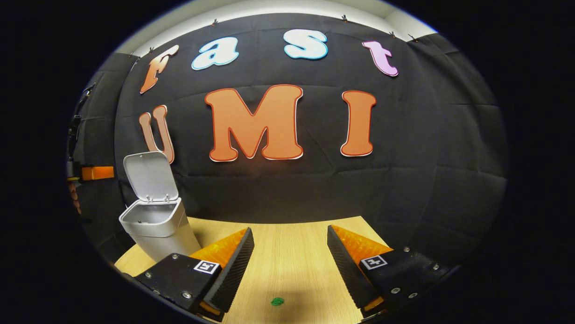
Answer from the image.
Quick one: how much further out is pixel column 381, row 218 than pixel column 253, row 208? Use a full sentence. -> The camera's distance to pixel column 381, row 218 is greater than its distance to pixel column 253, row 208 by 120 mm.
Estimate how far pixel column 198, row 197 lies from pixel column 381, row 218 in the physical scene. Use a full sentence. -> Pixel column 381, row 218 and pixel column 198, row 197 are 1232 mm apart.
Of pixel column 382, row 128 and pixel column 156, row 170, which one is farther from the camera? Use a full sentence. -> Of pixel column 156, row 170 and pixel column 382, row 128, the more distant from the viewpoint is pixel column 382, row 128.
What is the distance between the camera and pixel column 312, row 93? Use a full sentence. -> Judging by eye, pixel column 312, row 93 is 618 mm from the camera.
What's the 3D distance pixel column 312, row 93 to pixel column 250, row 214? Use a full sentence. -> distance from pixel column 312, row 93 to pixel column 250, row 214 is roughly 776 mm
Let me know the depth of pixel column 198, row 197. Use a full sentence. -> Pixel column 198, row 197 sits 735 mm from the camera.
